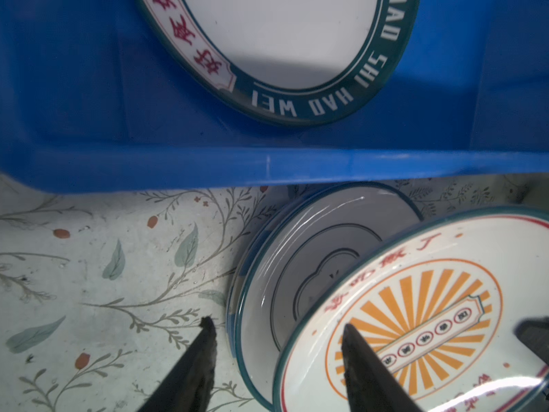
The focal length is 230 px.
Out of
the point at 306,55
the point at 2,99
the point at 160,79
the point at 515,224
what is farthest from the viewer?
the point at 306,55

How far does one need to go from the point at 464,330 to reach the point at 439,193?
15.3 cm

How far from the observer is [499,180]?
0.299 metres

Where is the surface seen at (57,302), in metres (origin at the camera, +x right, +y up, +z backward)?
(-0.137, -0.057, -0.148)

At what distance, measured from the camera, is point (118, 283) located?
15.8 cm

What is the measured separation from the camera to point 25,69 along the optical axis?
0.191ft

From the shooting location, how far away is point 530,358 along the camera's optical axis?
0.537ft

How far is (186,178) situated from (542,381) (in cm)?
27.3

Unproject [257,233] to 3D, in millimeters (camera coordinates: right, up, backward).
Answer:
(-13, -20, -175)

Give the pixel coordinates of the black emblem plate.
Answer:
(325, 271)

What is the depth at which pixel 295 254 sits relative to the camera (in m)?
0.187

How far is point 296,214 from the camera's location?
17.5 cm

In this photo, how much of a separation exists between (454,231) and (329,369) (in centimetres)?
10.0

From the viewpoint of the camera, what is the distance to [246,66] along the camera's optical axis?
0.149 meters

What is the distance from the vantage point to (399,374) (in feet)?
0.527

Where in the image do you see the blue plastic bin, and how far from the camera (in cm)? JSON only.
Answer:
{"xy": [161, 167], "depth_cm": 6.9}

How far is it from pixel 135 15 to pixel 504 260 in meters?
0.247

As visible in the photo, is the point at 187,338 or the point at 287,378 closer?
the point at 287,378

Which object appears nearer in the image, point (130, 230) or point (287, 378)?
point (287, 378)
